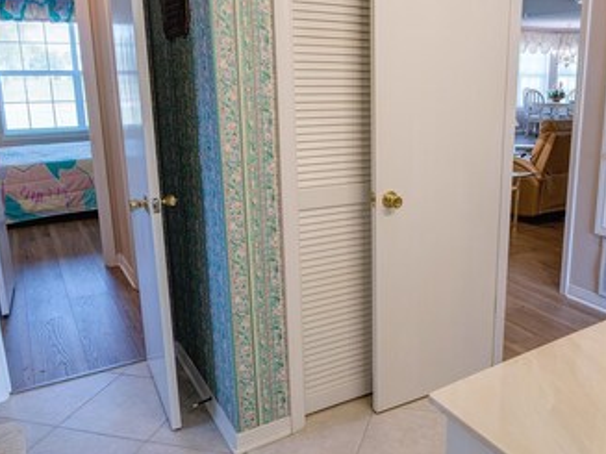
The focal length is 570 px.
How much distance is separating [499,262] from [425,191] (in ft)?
1.89

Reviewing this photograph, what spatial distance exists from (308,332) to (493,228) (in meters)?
0.90

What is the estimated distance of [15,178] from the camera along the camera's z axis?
574 cm

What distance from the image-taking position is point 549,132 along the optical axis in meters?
5.12

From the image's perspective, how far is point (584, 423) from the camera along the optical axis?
0.96 metres

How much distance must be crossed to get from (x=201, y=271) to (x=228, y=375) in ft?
1.46

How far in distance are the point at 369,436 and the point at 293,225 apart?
0.90 m

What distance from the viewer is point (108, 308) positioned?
12.3 ft

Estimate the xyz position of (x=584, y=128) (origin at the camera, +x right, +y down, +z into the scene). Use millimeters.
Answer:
(1733, -603, 3272)

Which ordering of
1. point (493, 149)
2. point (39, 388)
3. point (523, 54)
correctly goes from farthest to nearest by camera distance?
point (523, 54)
point (39, 388)
point (493, 149)

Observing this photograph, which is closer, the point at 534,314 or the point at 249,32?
the point at 249,32

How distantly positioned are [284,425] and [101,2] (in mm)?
2975

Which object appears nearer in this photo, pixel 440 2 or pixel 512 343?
pixel 440 2

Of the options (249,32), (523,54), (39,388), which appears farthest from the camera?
(523,54)

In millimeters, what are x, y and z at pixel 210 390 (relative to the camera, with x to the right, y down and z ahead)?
(-378, 695, 2584)

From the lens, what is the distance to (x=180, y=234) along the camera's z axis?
8.82 feet

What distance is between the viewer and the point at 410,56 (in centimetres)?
202

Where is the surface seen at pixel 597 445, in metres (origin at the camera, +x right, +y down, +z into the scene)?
(0.49, 0.37, 0.91)

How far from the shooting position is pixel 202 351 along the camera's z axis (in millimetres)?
2636

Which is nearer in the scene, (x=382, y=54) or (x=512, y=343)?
(x=382, y=54)

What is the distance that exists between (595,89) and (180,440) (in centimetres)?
287

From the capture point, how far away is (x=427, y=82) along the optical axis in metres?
2.07

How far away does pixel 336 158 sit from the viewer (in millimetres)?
2181
